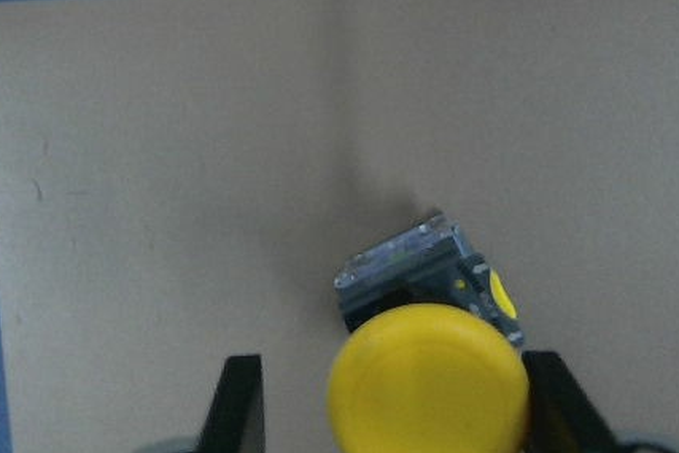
Operator: Is the yellow button at pixel (428, 399) left or right of the gripper, and by how much?
Robot: right 0.3 inches
